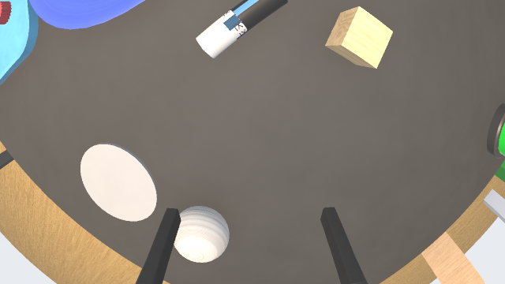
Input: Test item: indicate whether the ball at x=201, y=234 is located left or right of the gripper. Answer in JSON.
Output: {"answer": "left"}
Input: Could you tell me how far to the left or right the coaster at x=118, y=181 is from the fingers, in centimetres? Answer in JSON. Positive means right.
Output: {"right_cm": -14}
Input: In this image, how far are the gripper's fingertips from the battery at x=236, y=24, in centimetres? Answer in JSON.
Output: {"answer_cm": 12}
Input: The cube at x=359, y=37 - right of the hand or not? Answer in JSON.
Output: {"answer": true}
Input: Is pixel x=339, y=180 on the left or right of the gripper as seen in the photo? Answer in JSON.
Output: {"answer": "right"}
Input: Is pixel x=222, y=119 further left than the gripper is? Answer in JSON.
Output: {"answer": true}
